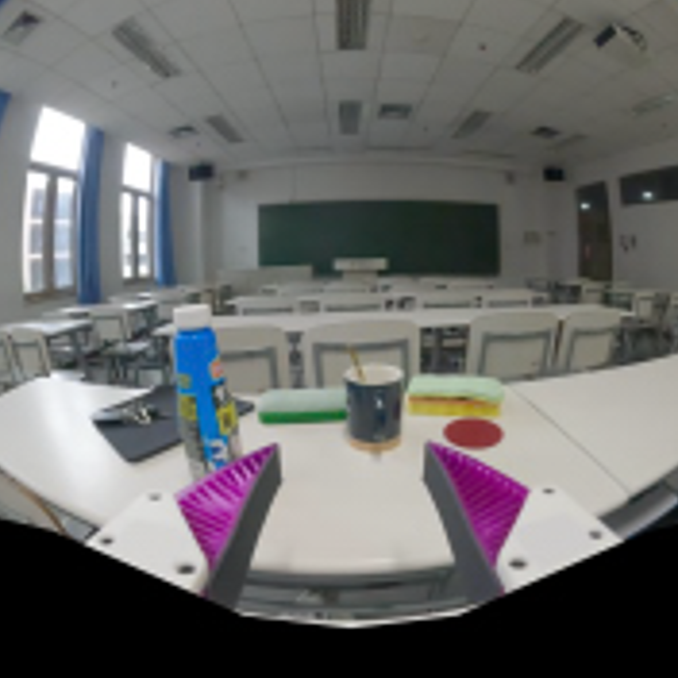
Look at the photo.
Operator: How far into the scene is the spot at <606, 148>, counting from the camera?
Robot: 12.6 feet
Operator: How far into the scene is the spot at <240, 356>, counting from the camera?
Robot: 3.8 feet
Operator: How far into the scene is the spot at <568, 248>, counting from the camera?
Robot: 20.3 feet
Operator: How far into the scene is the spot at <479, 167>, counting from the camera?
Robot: 20.2 feet
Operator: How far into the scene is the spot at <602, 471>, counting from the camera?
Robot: 1.0 feet
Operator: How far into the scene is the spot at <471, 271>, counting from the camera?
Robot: 21.5 feet
